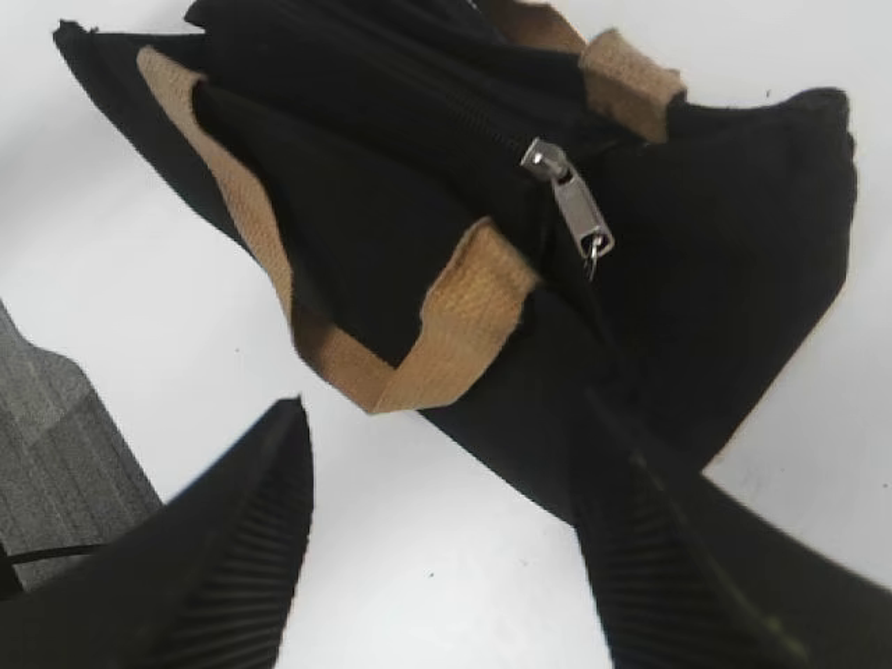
Getting the TCP in line with the zipper @ (544, 159) takes three centimetres right and four centimetres up.
Relative to the camera, the zipper @ (544, 159) sits at a depth of sixteen centimetres.
